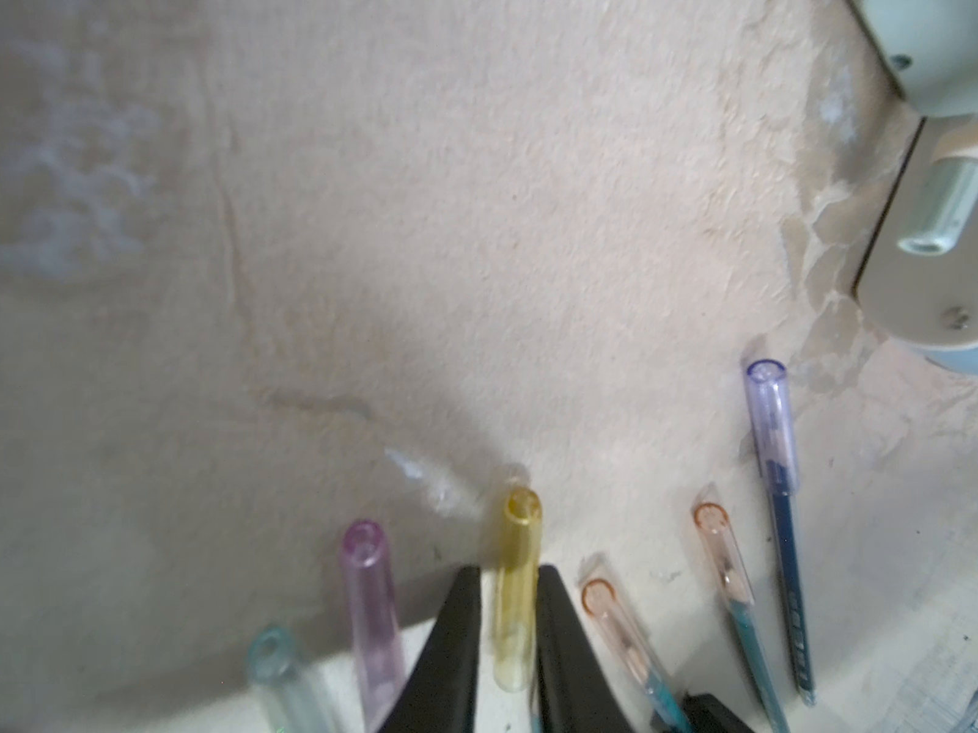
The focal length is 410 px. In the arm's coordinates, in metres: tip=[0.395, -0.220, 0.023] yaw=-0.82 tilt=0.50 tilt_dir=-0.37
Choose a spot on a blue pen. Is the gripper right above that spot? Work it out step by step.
Blue pen: pixel (766, 380)
Spot straight below the gripper: (513, 587)
Offset right in the image ≈ 0.080 m
Offset up in the image ≈ 0.036 m
Image right, in the arm's axes = (cos(yaw), sin(yaw)) = (cos(-0.82), sin(-0.82)) = (0.682, -0.731)
Image up, in the arm's axes = (-sin(yaw), cos(yaw)) = (0.731, 0.682)
Move = offset right × image right + offset up × image up = 0.080 × (0.682, -0.731) + 0.036 × (0.731, 0.682) = (0.081, -0.034) m
Target = tip + move = (0.395, -0.220) + (0.081, -0.034) = (0.476, -0.254) m
Distance to move = √(0.081² + (-0.034)²) = 0.088 m
Lined up (within 0.02 m)? 0.088 ≥ 0.02, so no
